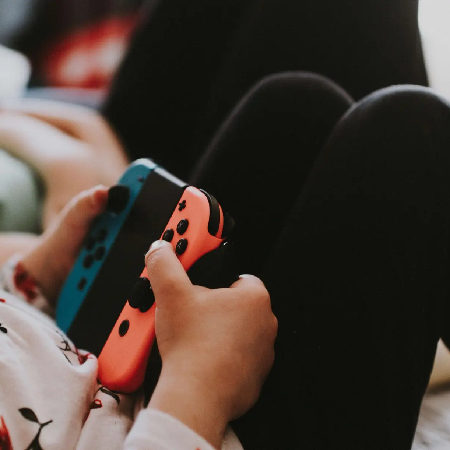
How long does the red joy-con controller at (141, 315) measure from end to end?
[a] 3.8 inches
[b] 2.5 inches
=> [a] 3.8 inches
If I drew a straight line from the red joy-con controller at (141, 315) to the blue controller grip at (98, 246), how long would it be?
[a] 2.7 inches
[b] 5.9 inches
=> [a] 2.7 inches
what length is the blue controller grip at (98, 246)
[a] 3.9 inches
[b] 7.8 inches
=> [a] 3.9 inches
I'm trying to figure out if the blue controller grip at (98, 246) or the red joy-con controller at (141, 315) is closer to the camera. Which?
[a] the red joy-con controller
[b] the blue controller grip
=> [a] the red joy-con controller
